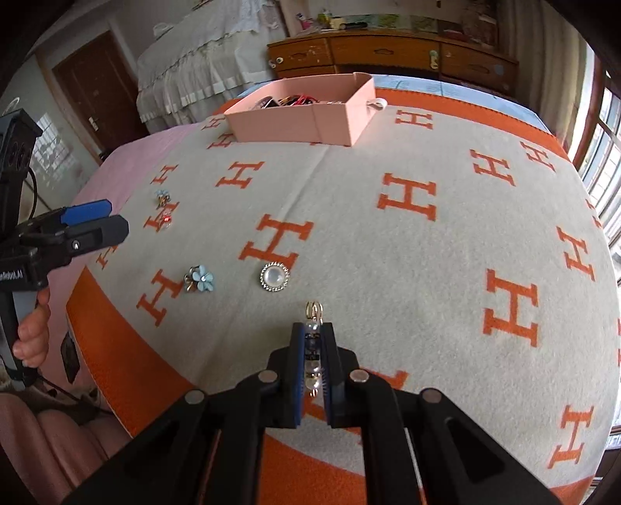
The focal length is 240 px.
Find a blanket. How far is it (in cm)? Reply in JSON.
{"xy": [388, 249], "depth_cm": 15.0}
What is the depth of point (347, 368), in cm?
8.7
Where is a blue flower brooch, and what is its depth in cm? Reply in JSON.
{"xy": [200, 279], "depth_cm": 15.9}
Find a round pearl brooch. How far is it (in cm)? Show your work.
Position in the image: (274, 277)
Edges: (271, 291), (277, 262)
Apparent span = sqrt((277 - 271)^2 + (291 - 262)^2) = 30 px
Physical span: about 2.0 cm
Depth = focal length * physical span / apparent span = 240 * 2.0 / 30 = 16.0 cm
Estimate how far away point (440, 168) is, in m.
0.179
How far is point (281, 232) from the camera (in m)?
0.177
